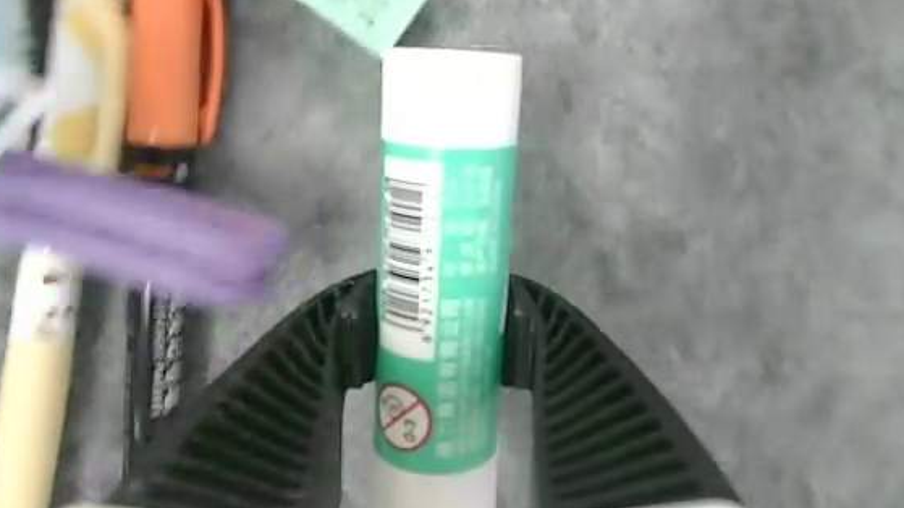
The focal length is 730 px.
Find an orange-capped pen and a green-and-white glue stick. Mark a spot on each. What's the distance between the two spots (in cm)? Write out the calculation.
Orange-capped pen: at (175, 55), depth ≈ 13.5 cm
Green-and-white glue stick: at (448, 162), depth ≈ 10.9 cm
Offset in the image plane ≈ 5.5 cm
Depth offset = 13.5 - 10.9 = 2.6 cm
Straight-line distance = √(offset in the image plane² + depth offset²) = √(5.5² + 2.6²) = 6.1 cm
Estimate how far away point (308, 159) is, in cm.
15.0
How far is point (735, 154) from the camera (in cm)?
17.0
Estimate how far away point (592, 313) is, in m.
0.166
